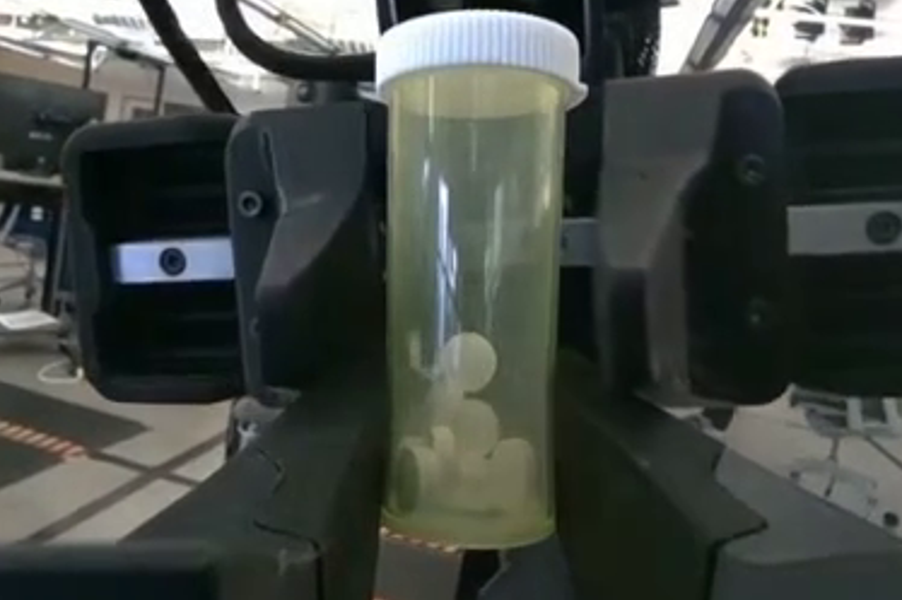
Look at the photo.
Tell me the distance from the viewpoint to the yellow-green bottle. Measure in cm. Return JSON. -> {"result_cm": 9.5}
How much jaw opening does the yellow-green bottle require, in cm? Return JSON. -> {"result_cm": 2.1}
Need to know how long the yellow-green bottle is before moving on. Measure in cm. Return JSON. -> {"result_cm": 6.4}
